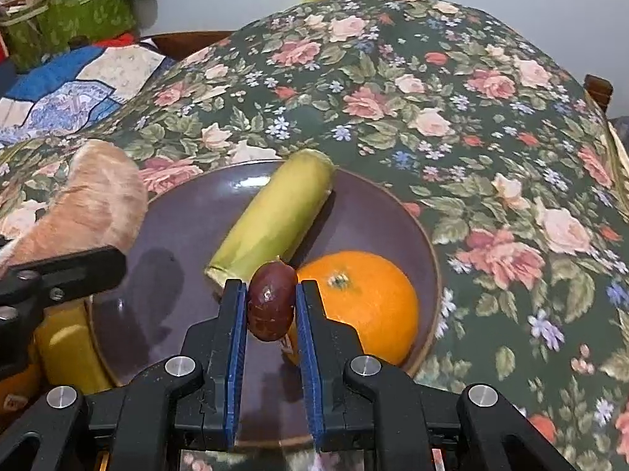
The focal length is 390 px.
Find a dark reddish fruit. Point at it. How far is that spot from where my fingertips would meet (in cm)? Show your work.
Where the fingertips would meet: at (269, 306), depth ≈ 12.9 cm
Dark reddish fruit: at (272, 286), depth ≈ 11.4 cm
Ahead = object depth − fingertip depth = 11.4 − 12.9 = -1.5 cm
Right of the fingertips ≈ 0.1 cm
Down from the fingertips ≈ -1.1 cm
Straight-line distance = √(ahead² + right² + down²) = √((-1.5)² + 0.1² + (-1.1)²) = 1.9 cm
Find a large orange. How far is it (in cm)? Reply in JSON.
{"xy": [368, 294], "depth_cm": 14.7}
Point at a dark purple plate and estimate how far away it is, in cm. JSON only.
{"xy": [141, 321], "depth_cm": 19.7}
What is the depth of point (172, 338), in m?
0.19
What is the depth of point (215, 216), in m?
0.26
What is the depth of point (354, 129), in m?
0.34
